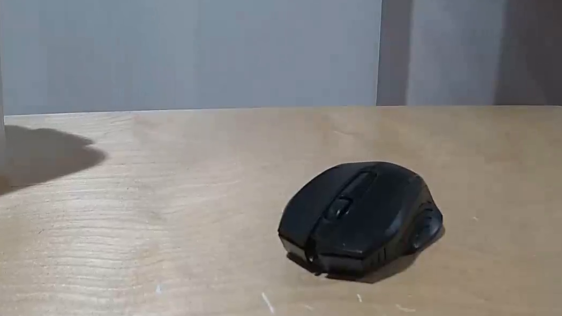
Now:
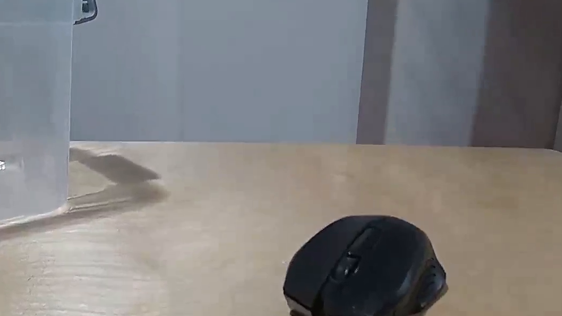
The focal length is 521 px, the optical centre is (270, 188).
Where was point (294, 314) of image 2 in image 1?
[290, 256]
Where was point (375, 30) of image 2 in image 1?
out of view
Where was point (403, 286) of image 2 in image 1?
[394, 225]
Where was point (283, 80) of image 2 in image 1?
[299, 52]
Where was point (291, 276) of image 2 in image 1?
[286, 218]
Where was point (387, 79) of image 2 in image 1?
[406, 48]
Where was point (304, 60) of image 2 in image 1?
[320, 31]
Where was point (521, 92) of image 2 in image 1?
[543, 57]
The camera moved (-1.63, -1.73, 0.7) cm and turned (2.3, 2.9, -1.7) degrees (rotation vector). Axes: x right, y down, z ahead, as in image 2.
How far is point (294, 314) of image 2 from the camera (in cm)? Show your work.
Match in image 1: (290, 256)
Lens distortion: small
With the camera's turn undone = (290, 256) rotated by (-2.3, -2.9, 1.7) degrees = (261, 278)
Disparity in y = 278 - 314 = -36 px
Pixels from centre = 278 - 188 = 90 px
Depth = (focal length * move down - pixels from centre * move ahead) / disparity = (521 * (-1.73) - 90 * 0.7) / (-36) = (-901.33 - 63) / (-36) = -964.33 / (-36) = 26.8 cm
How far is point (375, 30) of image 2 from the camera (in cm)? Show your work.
Match in image 1: out of view, so can't triangulate
Estimated depth ≈ 160.6 cm
